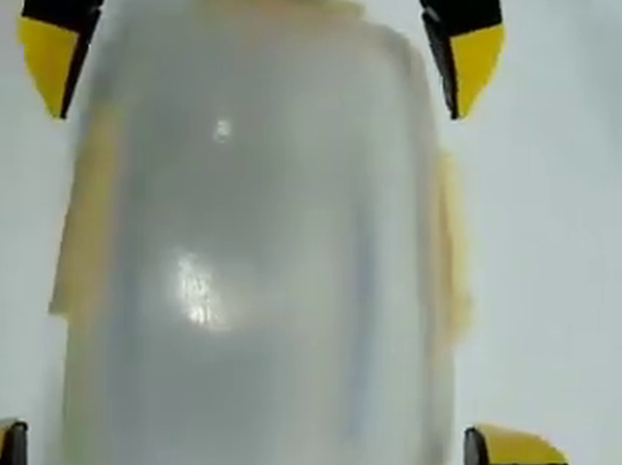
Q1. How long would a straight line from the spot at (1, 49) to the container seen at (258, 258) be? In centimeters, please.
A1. 19.2 cm

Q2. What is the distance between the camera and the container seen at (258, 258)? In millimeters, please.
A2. 184 mm

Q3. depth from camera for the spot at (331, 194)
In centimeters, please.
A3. 20.2 cm

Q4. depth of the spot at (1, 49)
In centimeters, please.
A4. 18.0 cm

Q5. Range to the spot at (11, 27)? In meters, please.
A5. 0.186 m

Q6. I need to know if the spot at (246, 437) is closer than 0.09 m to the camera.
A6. No

